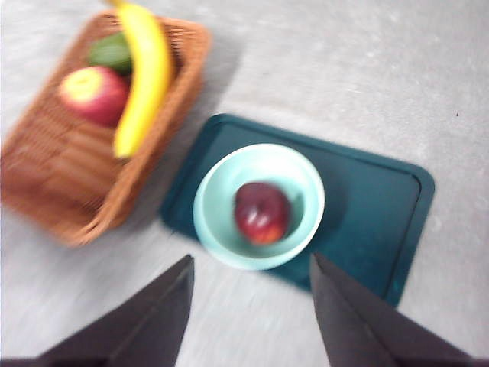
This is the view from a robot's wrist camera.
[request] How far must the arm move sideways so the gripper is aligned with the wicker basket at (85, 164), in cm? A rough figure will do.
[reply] left by 21 centimeters
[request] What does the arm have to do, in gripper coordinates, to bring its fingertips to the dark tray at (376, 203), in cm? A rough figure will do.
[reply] right by 13 centimeters; down by 7 centimeters; forward by 21 centimeters
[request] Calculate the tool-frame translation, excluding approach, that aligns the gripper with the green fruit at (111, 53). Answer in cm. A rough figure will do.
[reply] left by 17 centimeters; up by 7 centimeters
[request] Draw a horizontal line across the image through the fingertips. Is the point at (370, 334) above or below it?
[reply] below
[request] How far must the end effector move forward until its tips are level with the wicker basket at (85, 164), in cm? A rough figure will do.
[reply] 32 centimeters
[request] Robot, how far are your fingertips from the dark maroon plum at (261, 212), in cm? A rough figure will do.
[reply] 20 centimeters
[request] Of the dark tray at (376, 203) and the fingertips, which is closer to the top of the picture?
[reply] the dark tray at (376, 203)
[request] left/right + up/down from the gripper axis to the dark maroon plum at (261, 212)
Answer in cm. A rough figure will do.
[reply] right by 1 centimeter / down by 7 centimeters
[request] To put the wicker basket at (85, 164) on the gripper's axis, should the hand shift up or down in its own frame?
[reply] down
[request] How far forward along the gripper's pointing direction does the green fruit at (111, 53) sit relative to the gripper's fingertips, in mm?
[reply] 353 millimeters
